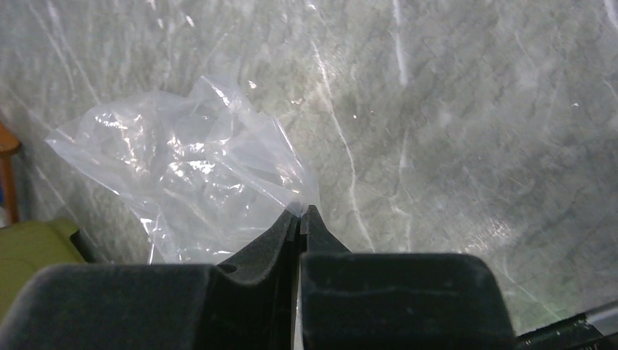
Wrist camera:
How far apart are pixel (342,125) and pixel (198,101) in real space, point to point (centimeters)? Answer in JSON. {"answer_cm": 11.1}
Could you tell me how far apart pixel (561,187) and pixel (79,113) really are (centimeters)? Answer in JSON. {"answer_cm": 41.2}
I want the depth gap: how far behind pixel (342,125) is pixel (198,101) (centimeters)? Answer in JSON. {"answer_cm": 4.3}
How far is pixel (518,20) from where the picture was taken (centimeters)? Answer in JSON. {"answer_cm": 13.0}
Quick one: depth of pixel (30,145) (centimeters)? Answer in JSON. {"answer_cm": 41.6}
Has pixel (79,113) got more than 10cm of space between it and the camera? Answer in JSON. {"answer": true}
